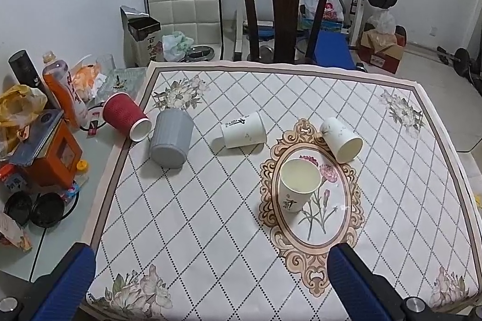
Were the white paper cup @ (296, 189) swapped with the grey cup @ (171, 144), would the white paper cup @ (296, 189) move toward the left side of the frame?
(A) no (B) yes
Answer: B
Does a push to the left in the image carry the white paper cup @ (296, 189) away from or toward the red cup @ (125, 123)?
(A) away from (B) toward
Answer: B
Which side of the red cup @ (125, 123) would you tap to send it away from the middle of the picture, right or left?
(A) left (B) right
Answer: B
